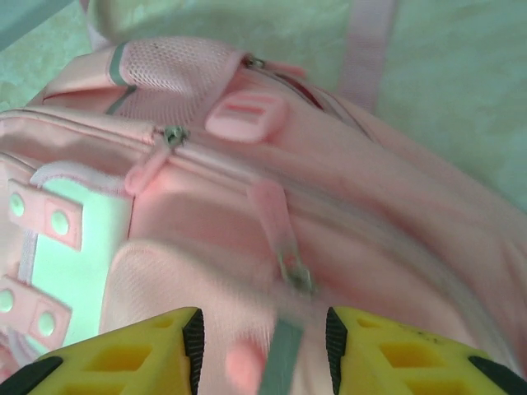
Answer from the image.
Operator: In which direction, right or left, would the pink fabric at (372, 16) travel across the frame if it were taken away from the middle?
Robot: right
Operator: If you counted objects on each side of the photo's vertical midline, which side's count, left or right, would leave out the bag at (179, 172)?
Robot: right
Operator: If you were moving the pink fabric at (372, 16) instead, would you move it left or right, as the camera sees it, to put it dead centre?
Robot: left
